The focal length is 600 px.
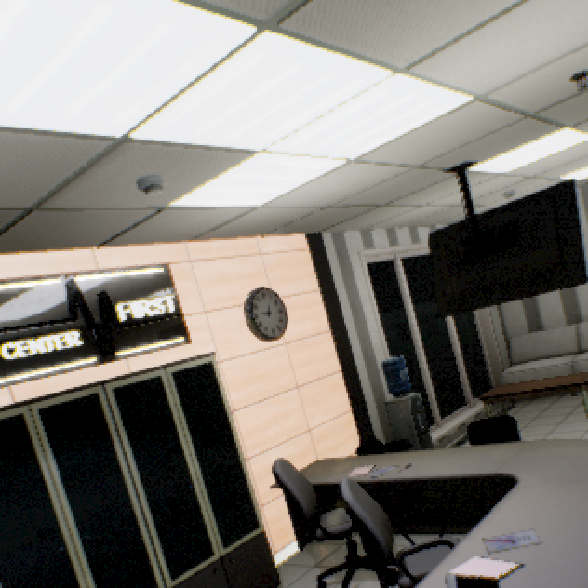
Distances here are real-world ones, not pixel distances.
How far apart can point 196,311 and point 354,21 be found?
361 centimetres

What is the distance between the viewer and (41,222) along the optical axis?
4014mm

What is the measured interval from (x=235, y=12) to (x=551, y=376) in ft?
29.6

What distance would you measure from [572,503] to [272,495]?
128 inches

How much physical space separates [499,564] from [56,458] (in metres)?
2.81

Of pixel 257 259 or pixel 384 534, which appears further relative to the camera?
pixel 257 259

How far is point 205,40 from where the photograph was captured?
2406mm

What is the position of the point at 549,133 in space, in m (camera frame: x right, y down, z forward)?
(2.26, -1.35, 5.52)

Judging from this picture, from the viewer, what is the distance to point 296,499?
180 inches

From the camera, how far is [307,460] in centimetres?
635

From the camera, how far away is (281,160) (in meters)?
4.14

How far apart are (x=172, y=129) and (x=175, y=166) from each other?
560 mm

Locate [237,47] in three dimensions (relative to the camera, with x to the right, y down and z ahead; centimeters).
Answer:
(-22, -93, 255)

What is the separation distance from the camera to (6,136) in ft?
8.92

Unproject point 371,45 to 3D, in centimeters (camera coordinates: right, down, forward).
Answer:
(34, -105, 284)

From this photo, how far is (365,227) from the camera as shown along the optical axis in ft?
26.5

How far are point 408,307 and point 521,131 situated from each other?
13.6 feet

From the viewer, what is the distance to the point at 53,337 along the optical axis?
456 cm

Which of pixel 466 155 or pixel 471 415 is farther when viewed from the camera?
pixel 471 415

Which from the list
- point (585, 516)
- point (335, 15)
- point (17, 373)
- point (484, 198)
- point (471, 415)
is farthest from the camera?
point (471, 415)

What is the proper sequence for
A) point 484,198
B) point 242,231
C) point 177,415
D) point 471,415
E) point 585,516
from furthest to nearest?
point 471,415 → point 484,198 → point 242,231 → point 177,415 → point 585,516

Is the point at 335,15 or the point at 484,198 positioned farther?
the point at 484,198

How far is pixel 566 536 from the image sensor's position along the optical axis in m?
2.90
